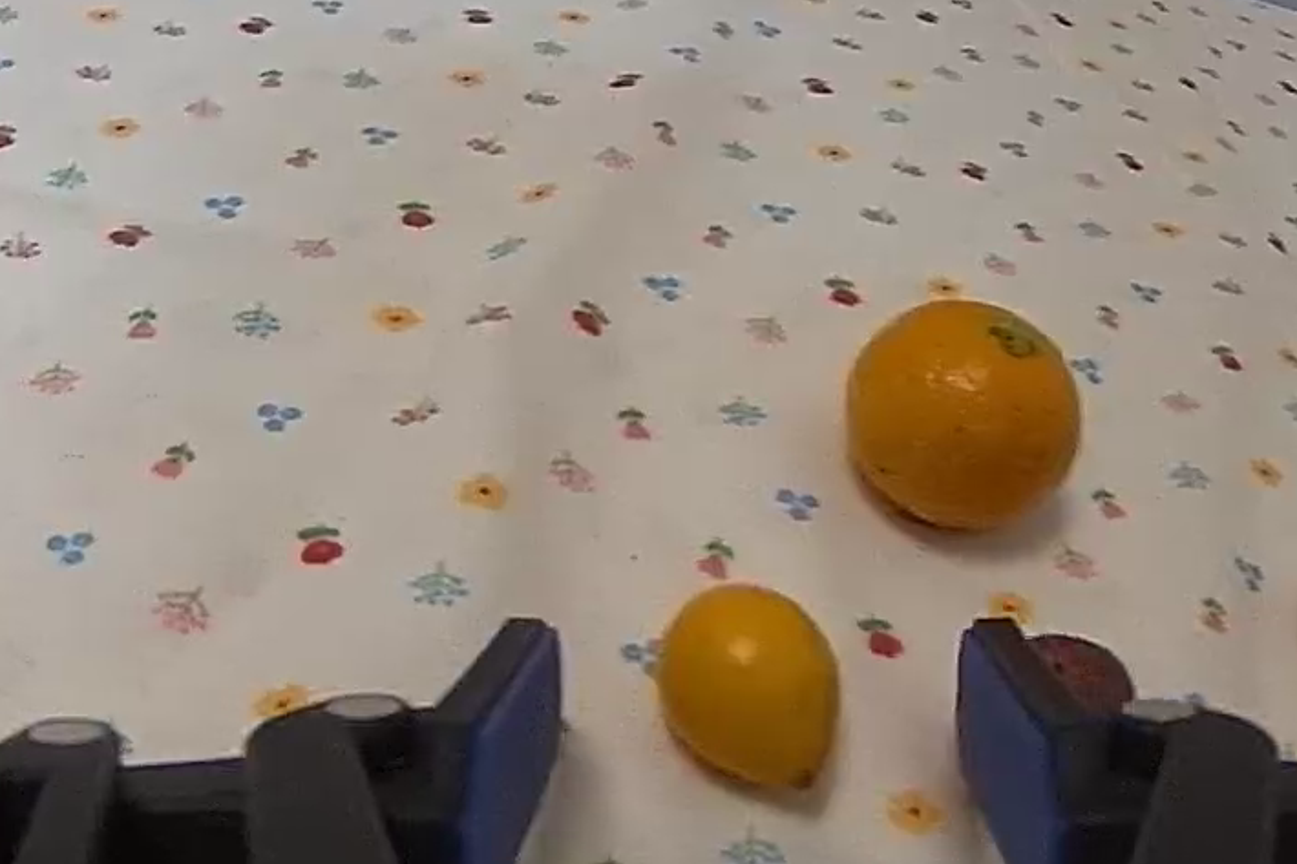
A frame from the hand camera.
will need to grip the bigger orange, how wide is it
approximately 3.9 cm
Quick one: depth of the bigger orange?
approximately 21.5 cm
